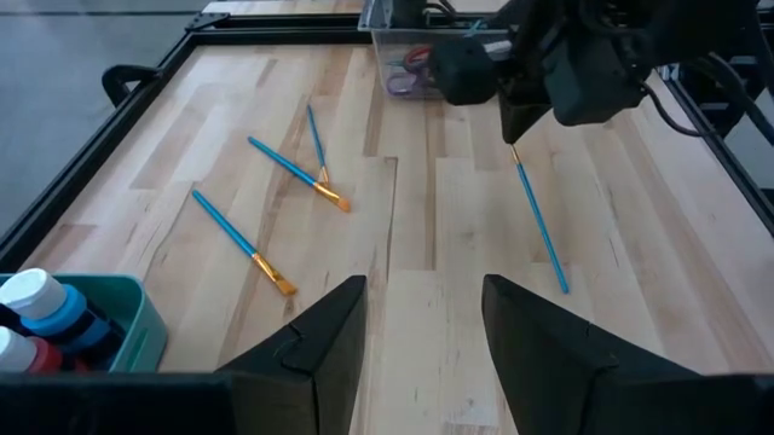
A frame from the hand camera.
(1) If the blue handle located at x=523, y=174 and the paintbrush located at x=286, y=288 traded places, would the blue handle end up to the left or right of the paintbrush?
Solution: left
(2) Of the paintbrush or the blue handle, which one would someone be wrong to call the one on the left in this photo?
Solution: the blue handle
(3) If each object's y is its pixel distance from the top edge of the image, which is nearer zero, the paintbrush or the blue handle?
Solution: the blue handle
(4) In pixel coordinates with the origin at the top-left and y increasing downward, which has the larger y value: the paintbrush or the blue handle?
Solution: the paintbrush
